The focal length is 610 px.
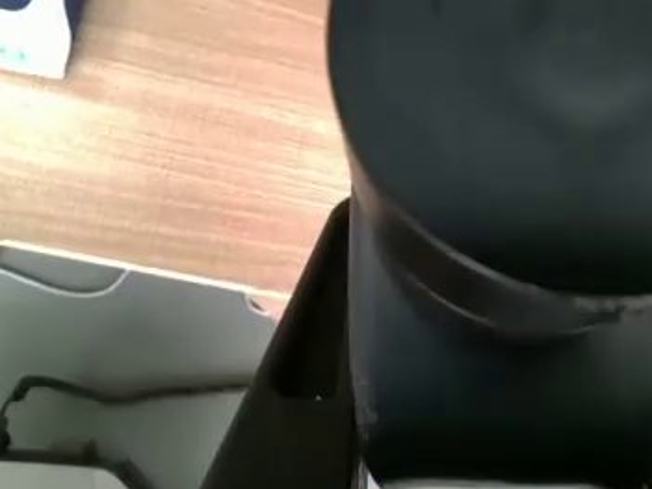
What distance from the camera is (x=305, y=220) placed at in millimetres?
443

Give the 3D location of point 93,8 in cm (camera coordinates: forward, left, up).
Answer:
(45.4, 16.1, 16.7)

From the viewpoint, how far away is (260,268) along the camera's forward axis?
0.436 metres

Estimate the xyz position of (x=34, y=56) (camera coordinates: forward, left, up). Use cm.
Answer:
(43.8, 19.3, 12.6)

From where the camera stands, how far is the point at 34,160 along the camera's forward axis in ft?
1.434

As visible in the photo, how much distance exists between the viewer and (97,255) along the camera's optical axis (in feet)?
1.414

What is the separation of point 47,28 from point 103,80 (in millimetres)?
45

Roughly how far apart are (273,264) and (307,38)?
6.82 inches

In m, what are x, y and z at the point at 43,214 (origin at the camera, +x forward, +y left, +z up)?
(0.433, 0.185, 0.020)

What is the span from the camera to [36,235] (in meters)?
0.430

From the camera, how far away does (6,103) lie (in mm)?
441

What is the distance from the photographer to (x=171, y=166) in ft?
1.459

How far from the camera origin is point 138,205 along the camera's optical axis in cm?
43.9

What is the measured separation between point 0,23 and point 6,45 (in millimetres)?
19

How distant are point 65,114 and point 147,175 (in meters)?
0.068

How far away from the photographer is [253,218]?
442mm
